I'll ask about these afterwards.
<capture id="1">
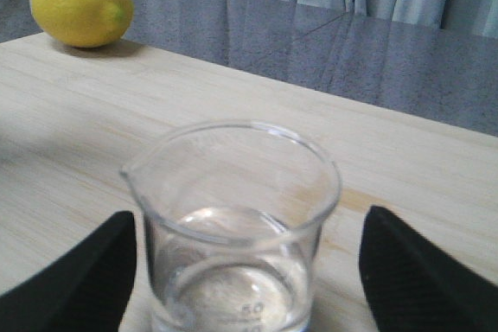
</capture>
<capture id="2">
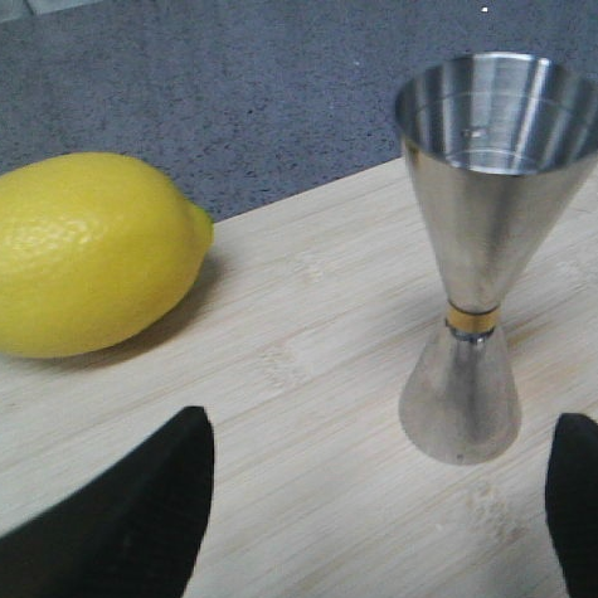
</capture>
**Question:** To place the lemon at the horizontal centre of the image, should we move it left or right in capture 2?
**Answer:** right

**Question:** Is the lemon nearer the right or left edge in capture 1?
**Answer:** left

